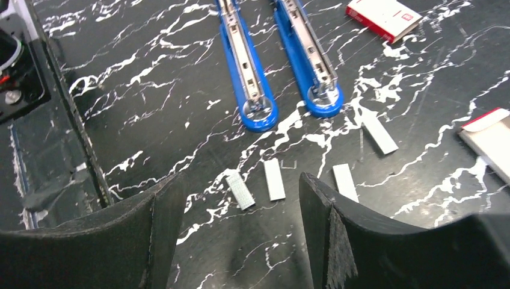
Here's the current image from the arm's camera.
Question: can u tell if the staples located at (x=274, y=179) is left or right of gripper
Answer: I'm going with right.

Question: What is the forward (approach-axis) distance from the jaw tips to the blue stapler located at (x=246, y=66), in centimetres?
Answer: 14.2 centimetres or so.

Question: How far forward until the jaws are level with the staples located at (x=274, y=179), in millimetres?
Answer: Close to 40 millimetres.

